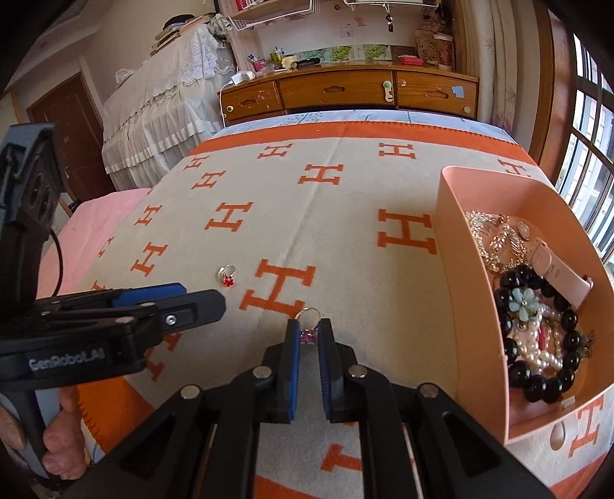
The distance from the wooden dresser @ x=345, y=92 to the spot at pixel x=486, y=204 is 88.1 centimeters.
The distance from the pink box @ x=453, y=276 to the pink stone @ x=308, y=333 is 9.6 centimeters.
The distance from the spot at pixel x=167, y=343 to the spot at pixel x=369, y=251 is 17.0 centimeters.
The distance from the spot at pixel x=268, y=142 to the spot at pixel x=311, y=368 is 35.1 centimeters.
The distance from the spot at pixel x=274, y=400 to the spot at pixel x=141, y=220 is 34.9 centimeters.
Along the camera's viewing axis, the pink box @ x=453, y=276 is 12.7 centimeters out.
